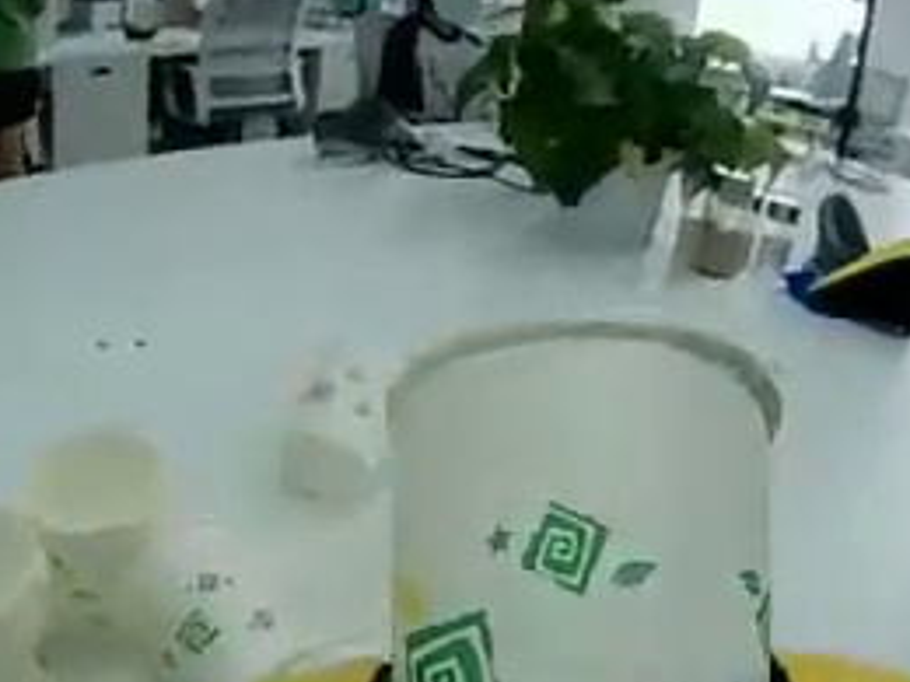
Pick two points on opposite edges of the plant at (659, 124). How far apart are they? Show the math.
True size ≈ 38.6 cm
Edges: (476, 64), (782, 164)
Apparent size = √((782 − 476)² + (164 − 64)²) = 322 px
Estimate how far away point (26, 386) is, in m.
0.439
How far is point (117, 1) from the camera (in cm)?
404.4
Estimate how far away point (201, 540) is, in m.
0.277
